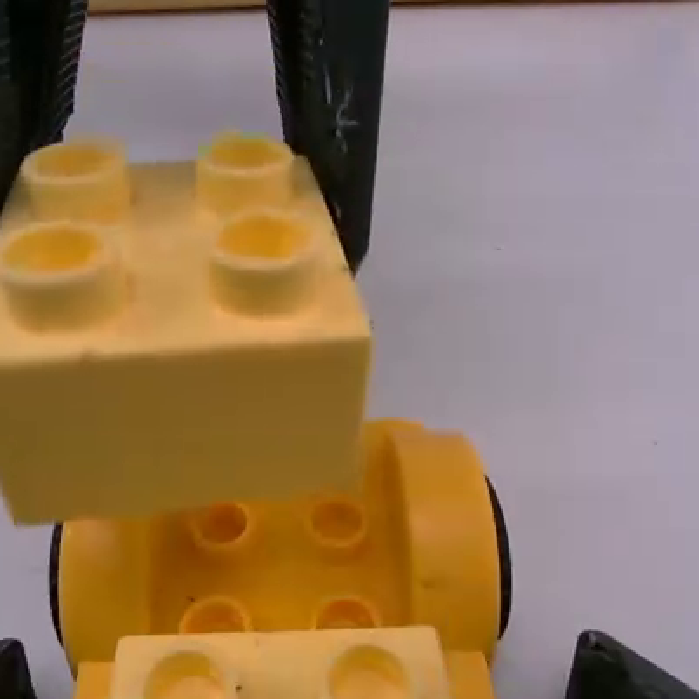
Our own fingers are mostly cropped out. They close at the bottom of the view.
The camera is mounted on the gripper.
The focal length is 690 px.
> side-to-side offset of the orange chassis near (440,539) from fingertips
Roughly is fine.
right: 17 millimeters
> Please tell me how far I should go up or down in the gripper frame to center on the orange chassis near (440,539). Roughly is fine.
up: 23 millimeters
